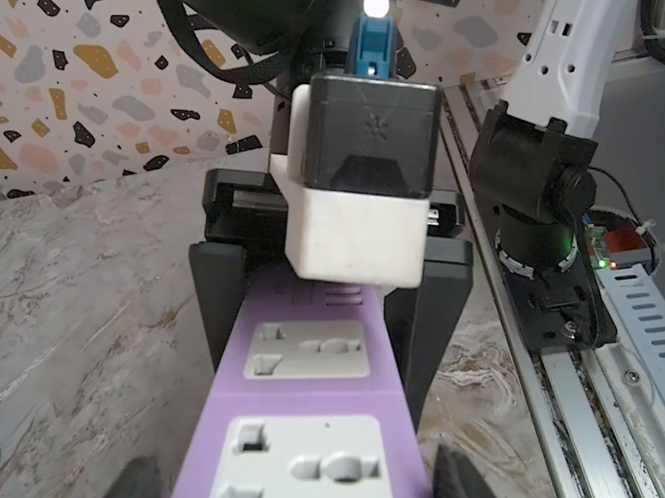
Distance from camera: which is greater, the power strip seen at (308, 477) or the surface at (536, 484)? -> the surface at (536, 484)
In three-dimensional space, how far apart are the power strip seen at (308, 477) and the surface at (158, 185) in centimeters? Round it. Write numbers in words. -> sixty-nine centimetres
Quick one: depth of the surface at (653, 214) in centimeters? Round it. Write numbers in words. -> fifty-three centimetres
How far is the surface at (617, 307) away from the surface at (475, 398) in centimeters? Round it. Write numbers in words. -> fifteen centimetres
